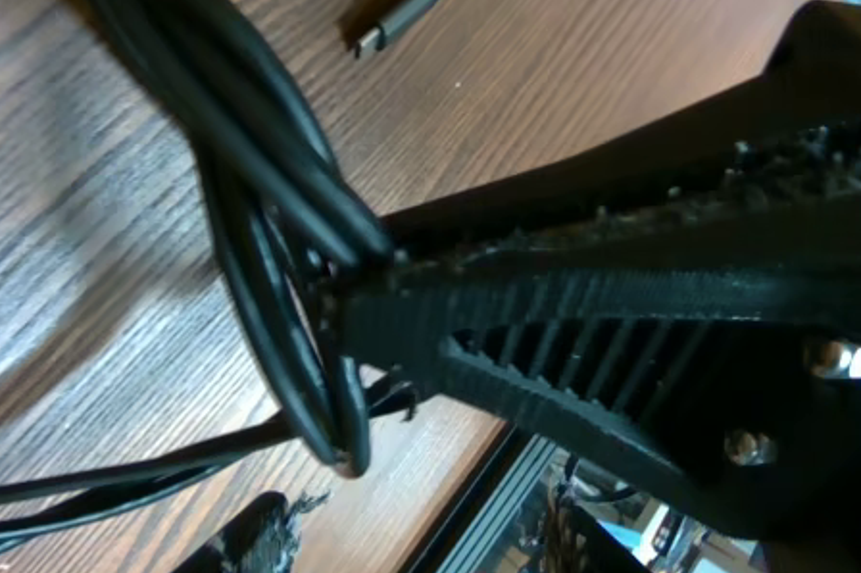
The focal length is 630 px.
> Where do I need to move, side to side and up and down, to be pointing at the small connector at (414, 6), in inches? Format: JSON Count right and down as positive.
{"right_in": -0.1, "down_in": -2.8}
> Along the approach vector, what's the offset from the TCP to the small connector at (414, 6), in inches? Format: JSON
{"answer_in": 5.0}
